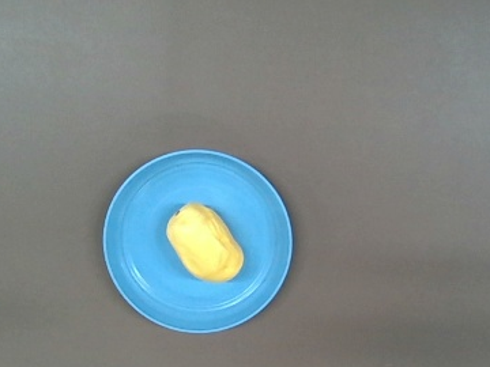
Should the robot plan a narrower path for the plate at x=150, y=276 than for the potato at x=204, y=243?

No.

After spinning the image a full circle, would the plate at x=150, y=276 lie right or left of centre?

Left.

